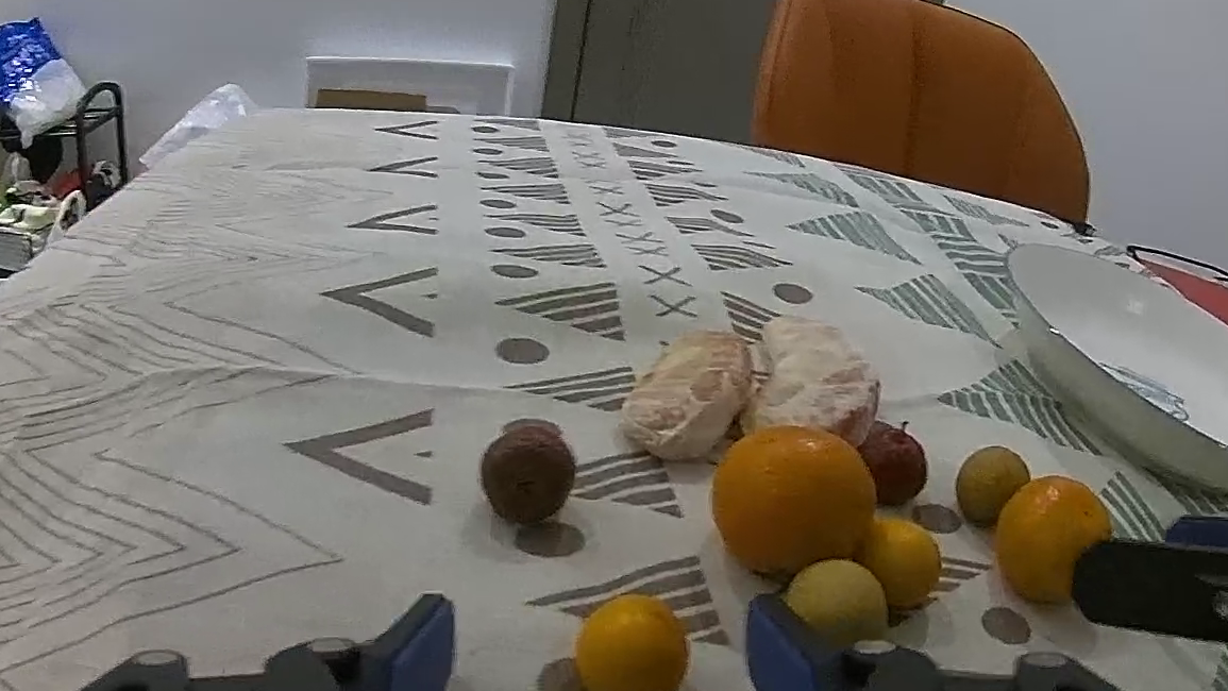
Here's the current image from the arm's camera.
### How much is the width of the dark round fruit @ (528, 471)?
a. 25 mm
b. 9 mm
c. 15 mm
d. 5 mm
a. 25 mm

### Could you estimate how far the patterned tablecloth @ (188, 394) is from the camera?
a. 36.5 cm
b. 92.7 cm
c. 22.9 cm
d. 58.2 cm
c. 22.9 cm

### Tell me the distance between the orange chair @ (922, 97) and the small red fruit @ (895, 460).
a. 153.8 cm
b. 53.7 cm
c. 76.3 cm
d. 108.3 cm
c. 76.3 cm

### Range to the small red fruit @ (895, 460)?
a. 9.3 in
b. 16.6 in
a. 9.3 in

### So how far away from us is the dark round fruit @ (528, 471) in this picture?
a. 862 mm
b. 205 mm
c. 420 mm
b. 205 mm

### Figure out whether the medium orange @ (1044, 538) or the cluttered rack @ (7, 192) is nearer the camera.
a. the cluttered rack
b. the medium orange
b. the medium orange

